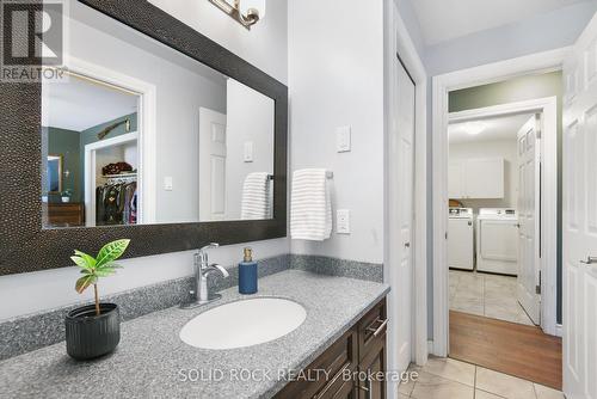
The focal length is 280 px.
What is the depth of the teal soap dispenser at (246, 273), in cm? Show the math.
Edges: (248, 247), (248, 294)
Actual span ≈ 18.7 cm
Span in pixels = 294 - 247 = 47 px
Depth = focal length · actual span / span in pixels = 280 · 18.7 / 47 = 111.4 cm
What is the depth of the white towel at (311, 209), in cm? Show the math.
Edges: (311, 167), (311, 240)
Actual span ≈ 34.8 cm
Span in pixels = 240 - 167 = 73 px
Depth = focal length · actual span / span in pixels = 280 · 34.8 / 73 = 133.5 cm
